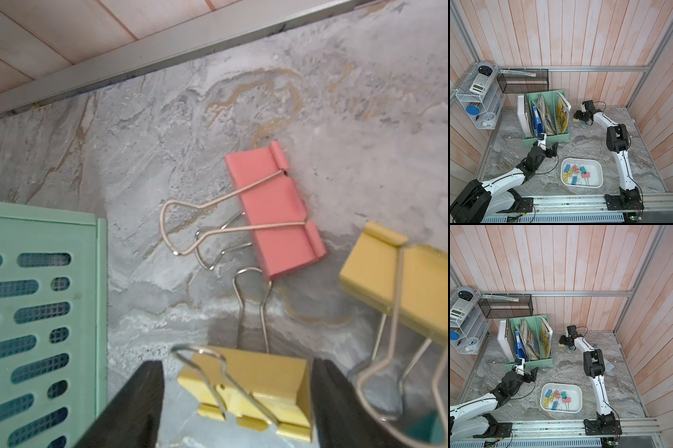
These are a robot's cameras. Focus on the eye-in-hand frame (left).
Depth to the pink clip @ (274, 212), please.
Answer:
0.112 m
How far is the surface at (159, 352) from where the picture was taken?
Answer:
0.153 m
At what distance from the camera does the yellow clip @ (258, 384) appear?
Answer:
0.104 m
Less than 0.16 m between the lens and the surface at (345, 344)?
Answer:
yes
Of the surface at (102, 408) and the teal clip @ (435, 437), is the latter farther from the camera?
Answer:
no
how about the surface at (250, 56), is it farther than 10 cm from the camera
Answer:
yes
